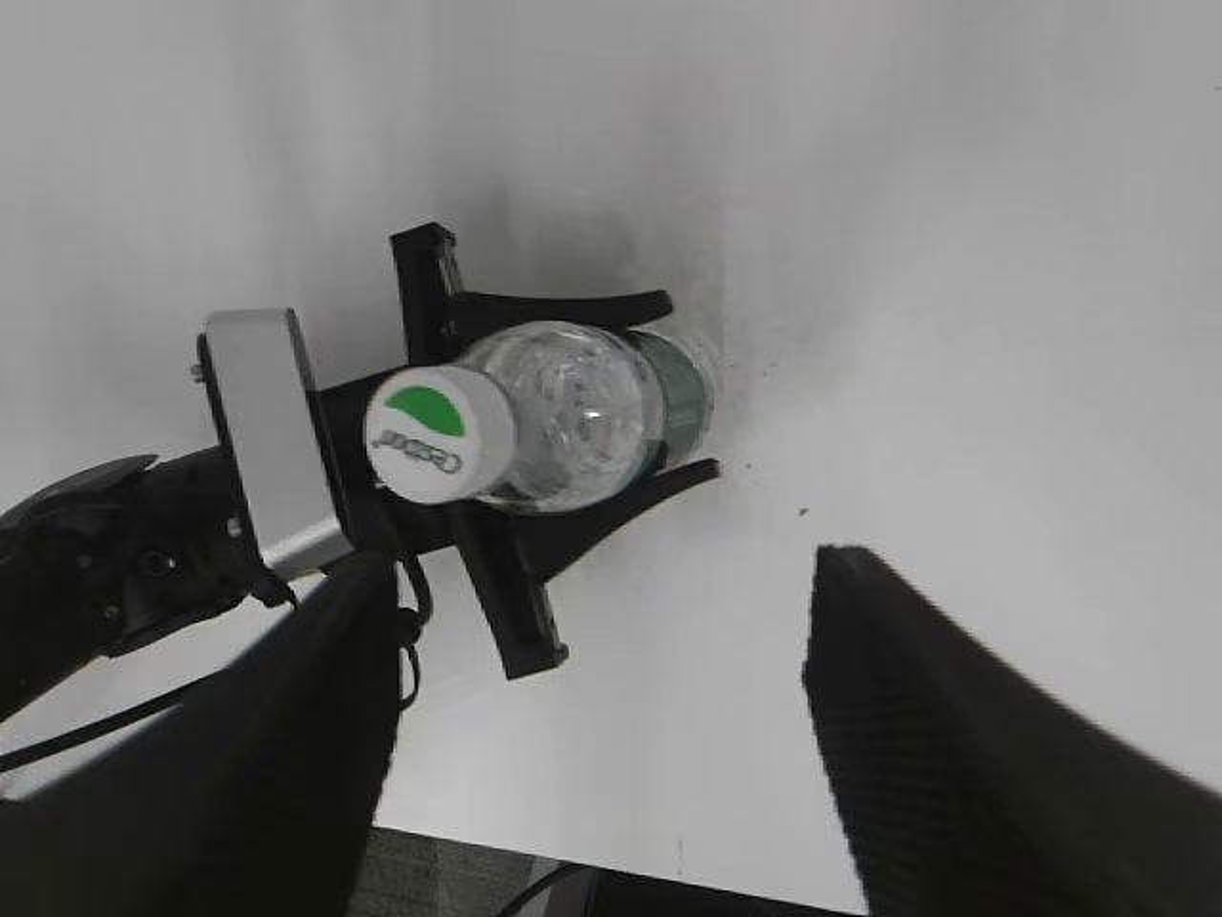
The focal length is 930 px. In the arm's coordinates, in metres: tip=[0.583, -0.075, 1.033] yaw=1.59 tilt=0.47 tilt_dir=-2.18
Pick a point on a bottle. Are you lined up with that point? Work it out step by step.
Bottle: at (554, 411)
Where the gripper would land: (850, 394)
Offset right in the image ≈ -0.064 m
Offset up in the image ≈ 0.008 m
Image right, in the arm's axes = (cos(yaw), sin(yaw)) = (cos(1.59), sin(1.59)) = (-0.019, 1.000)
Image up, in the arm's axes = (-sin(yaw), cos(yaw)) = (-1.000, -0.019)
Move = offset right * image right + offset up * image up = -0.064 * (-0.019, 1.000) + 0.008 * (-1.000, -0.019) = (-0.007, -0.064) m
Goal = tip + move = (0.583, -0.075) + (-0.007, -0.064) = (0.576, -0.139) m
Length of the move = sqrt((-0.007)^2 + (-0.064)^2) = 0.064 m
Lined up (within 0.02 m)? 0.064 >= 0.02, so no
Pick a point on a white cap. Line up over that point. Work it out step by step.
White cap: at (440, 421)
Where the gripper would land: (850, 394)
Offset right in the image ≈ -0.068 m
Offset up in the image ≈ 0.012 m, ignoring height (the point only appears below the landing spot because of the viewpoint)
Image right, in the arm's axes = (cos(yaw), sin(yaw)) = (cos(1.59), sin(1.59)) = (-0.019, 1.000)
Image up, in the arm's axes = (-sin(yaw), cos(yaw)) = (-1.000, -0.019)
Move = offset right * image right + offset up * image up = -0.068 * (-0.019, 1.000) + 0.012 * (-1.000, -0.019) = (-0.011, -0.068) m
Goal = tip + move = (0.583, -0.075) + (-0.011, -0.068) = (0.572, -0.143) m
Length of the move = sqrt((-0.011)^2 + (-0.068)^2) = 0.069 m
Lined up before the move (within 0.02 m)? 0.069 >= 0.02, so no
